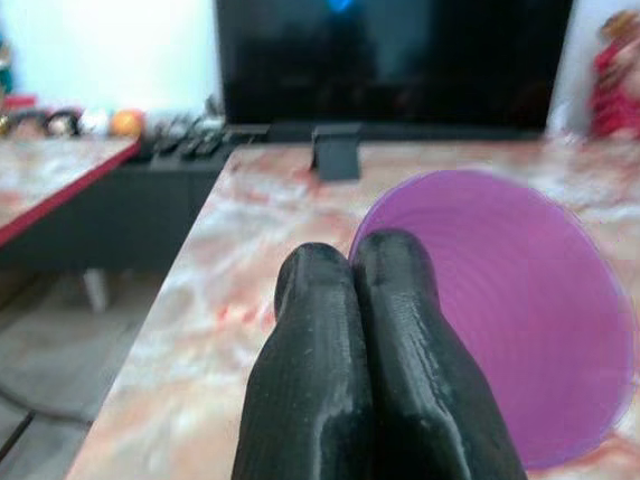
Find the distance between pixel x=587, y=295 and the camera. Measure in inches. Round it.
5 inches
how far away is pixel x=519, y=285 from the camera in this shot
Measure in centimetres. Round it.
14 centimetres
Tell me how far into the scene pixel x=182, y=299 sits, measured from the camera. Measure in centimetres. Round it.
38 centimetres
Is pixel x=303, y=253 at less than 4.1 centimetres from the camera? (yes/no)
No
